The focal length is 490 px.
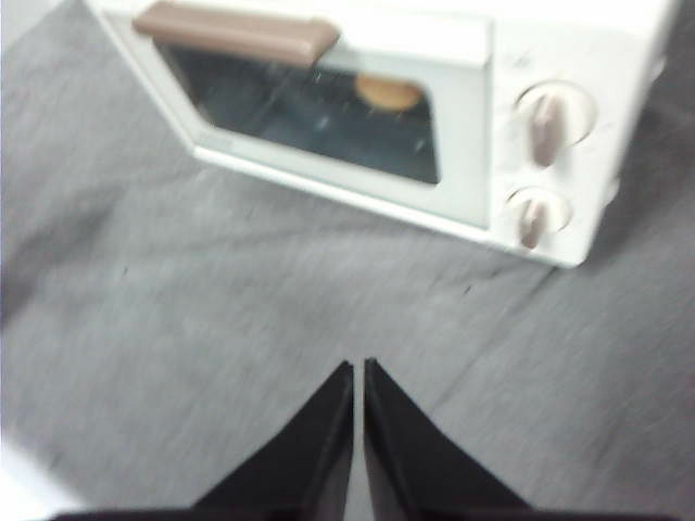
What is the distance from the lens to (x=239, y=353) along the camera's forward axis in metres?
0.387

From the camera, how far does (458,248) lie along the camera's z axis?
39.2 cm

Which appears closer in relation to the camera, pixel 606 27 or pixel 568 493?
pixel 606 27

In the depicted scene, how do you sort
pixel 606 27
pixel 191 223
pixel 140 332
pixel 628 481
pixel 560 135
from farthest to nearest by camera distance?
pixel 191 223, pixel 140 332, pixel 628 481, pixel 560 135, pixel 606 27

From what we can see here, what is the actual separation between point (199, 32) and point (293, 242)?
19.2cm

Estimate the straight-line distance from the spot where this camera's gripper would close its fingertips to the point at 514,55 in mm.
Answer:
171

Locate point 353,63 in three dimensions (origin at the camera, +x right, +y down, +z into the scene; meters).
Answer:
(-0.002, -0.110, 0.277)

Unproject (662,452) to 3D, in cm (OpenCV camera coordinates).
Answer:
(18.0, 11.4, 28.8)

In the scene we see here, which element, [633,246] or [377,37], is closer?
[377,37]

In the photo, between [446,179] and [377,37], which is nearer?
[377,37]

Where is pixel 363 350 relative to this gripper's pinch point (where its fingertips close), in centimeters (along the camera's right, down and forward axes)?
(0.4, 3.8, 24.2)

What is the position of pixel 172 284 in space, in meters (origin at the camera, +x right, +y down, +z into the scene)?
(-0.164, 0.023, 0.439)

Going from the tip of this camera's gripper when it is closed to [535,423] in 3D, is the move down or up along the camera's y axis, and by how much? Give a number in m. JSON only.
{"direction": "down", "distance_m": 0.075}

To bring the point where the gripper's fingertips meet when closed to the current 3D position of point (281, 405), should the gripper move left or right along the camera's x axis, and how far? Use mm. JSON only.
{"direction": "left", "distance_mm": 55}

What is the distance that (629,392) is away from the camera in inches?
12.19

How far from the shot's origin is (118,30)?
37.2 centimetres

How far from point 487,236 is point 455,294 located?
51 millimetres

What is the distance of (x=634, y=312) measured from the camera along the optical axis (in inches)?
13.21

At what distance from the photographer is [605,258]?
0.360m

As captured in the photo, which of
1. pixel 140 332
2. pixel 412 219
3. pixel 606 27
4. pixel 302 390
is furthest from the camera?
pixel 140 332

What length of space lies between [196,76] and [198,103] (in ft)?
0.094

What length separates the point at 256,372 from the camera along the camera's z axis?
0.375m

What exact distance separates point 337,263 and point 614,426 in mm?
228

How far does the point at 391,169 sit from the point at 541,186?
109 mm

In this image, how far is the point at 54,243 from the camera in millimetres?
501

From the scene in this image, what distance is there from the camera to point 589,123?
230 mm

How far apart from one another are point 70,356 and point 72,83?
1.390 ft
